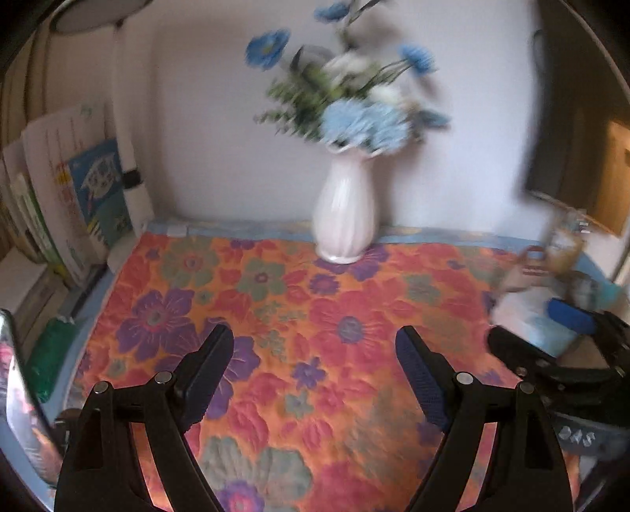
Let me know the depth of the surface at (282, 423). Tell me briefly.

The surface at (282, 423) is at a depth of 17.5 cm.

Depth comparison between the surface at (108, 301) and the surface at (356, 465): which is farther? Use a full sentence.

In this photo, of the surface at (108, 301) and the surface at (356, 465), the more distant one is the surface at (108, 301).

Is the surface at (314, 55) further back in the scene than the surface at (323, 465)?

yes

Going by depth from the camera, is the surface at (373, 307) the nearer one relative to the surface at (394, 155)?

yes

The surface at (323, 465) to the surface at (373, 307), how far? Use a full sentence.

A straight line from the surface at (323, 465) to the surface at (373, 307) would be 19.7 cm long.

